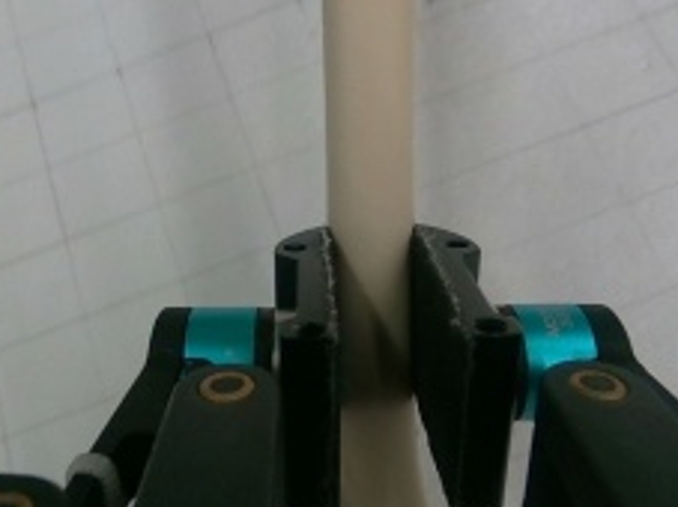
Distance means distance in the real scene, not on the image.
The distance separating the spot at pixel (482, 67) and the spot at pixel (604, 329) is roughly 85 mm.
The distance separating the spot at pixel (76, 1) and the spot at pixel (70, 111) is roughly 33 mm.
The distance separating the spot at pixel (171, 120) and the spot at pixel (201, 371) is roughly 98 mm.
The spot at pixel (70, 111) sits 158 mm from the camera.
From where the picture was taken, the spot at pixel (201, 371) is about 71 mm away.
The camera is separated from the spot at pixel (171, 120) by 154 mm.
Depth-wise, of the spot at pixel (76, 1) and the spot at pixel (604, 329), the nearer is the spot at pixel (604, 329).
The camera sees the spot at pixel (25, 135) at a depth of 157 mm.
